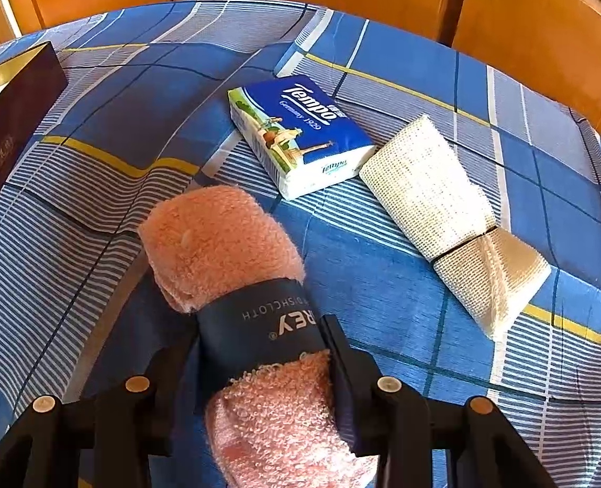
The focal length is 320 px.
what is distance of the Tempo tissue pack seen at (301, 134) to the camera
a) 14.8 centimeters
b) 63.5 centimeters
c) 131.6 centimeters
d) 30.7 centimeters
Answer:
a) 14.8 centimeters
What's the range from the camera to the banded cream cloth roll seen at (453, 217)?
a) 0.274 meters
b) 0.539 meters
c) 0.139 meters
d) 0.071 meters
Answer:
c) 0.139 meters
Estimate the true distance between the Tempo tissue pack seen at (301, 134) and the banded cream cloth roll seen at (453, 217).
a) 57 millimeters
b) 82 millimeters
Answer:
b) 82 millimeters
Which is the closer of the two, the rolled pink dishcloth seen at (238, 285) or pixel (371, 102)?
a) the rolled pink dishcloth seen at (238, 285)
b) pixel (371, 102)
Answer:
a) the rolled pink dishcloth seen at (238, 285)
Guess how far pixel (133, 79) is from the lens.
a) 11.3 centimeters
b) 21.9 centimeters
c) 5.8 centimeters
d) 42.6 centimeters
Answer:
b) 21.9 centimeters
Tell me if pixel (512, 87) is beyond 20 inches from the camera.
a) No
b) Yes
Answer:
a) No
